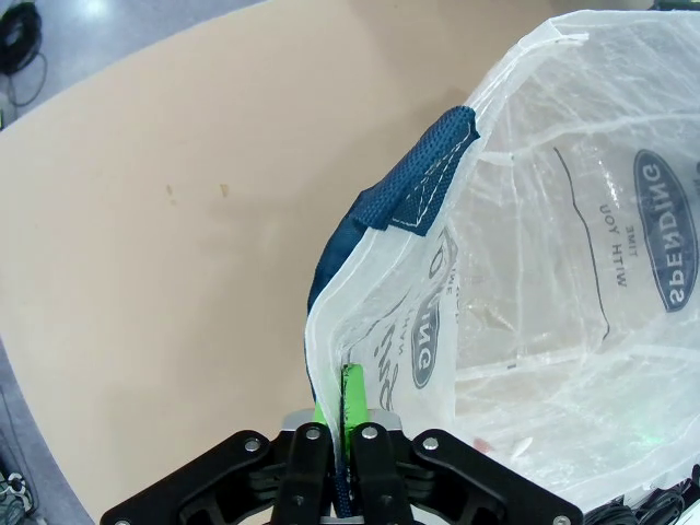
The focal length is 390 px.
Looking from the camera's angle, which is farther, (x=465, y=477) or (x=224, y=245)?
(x=224, y=245)

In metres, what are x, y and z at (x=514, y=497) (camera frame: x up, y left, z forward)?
(-0.049, -0.036, 0.076)

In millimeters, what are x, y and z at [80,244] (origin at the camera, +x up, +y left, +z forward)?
(43, 313, 368)

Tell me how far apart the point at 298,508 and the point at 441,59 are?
16.25 inches

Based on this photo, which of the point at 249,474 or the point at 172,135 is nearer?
the point at 249,474

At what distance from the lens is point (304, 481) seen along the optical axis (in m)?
0.08

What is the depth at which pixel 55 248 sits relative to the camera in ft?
1.20

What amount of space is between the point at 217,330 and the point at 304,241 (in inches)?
5.14

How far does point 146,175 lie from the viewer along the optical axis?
36.3 centimetres

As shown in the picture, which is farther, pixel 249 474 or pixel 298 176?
pixel 298 176

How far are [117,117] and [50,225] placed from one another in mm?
150

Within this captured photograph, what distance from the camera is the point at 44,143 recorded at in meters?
0.35

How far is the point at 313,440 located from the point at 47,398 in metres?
0.50

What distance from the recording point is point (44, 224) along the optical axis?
0.36 metres

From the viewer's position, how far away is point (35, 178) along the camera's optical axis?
352 millimetres

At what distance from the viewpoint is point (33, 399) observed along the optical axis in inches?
15.26

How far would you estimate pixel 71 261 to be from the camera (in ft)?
1.21

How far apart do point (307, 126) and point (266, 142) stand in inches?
1.74

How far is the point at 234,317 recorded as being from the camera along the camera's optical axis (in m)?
0.39

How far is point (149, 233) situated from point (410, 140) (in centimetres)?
28.5

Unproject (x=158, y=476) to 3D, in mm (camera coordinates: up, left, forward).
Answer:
(-242, 250, 409)
